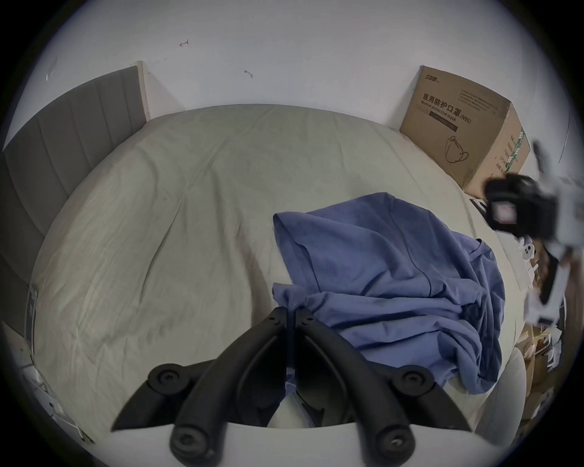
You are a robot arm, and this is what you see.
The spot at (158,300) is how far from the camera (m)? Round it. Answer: 0.14 meters
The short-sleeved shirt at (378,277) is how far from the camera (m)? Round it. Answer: 0.18 meters
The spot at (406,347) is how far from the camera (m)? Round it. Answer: 0.14 meters
